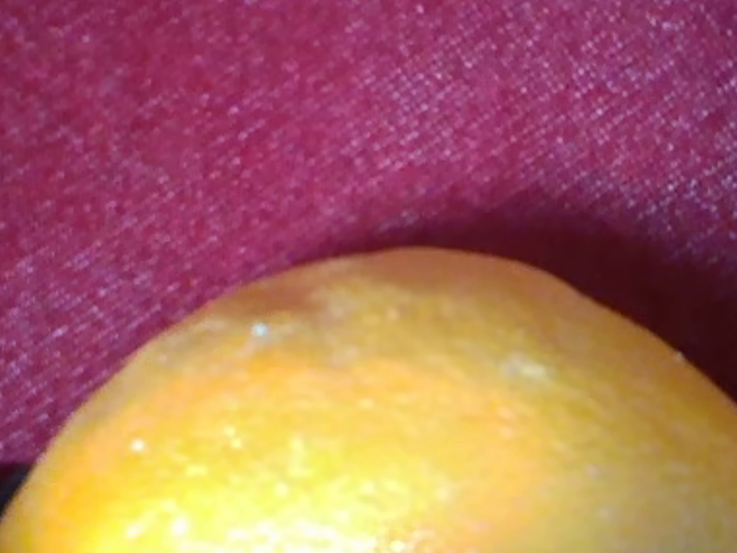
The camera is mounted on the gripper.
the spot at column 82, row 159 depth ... 128 mm.
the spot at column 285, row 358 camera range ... 85 mm.
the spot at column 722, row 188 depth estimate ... 127 mm.
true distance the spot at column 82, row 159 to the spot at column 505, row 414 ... 67 mm.
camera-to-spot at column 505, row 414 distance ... 81 mm.
